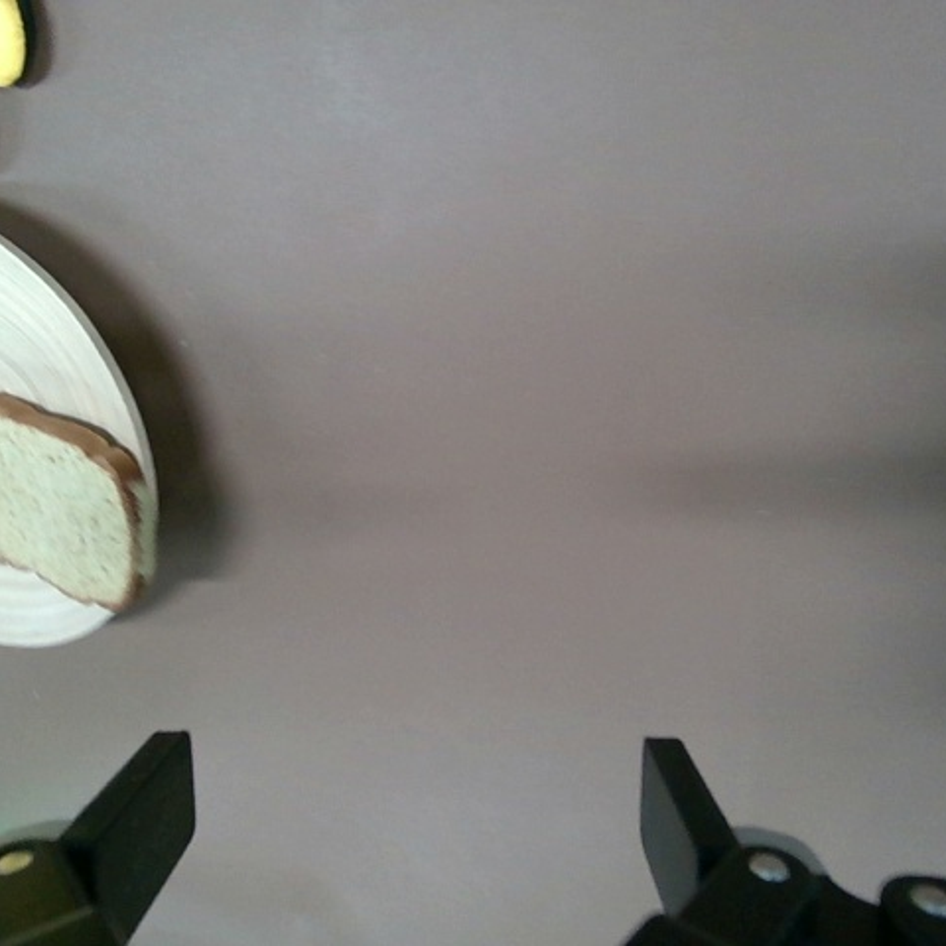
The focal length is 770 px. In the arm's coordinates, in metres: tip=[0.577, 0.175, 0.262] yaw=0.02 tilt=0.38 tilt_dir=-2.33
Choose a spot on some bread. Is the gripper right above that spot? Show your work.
Bread: at (62, 503)
Where the gripper would land: (582, 409)
Gap right in the image: about -0.299 m
Gap up in the image: about -0.065 m
Image right, in the arm's axes = (cos(yaw), sin(yaw)) = (cos(0.02), sin(0.02)) = (1.000, 0.020)
Image up, in the arm's axes = (-sin(yaw), cos(yaw)) = (-0.020, 1.000)
Move = gap right * image right + gap up * image up = -0.299 * (1.000, 0.020) + (-0.065) * (-0.020, 1.000) = (-0.298, -0.071) m
New position = tip + move = (0.577, 0.175) + (-0.298, -0.071) = (0.279, 0.104) m
Distance to move = sqrt((-0.298)^2 + (-0.071)^2) = 0.306 m
Lined up (within 0.02 m)? 0.306 >= 0.02, so no
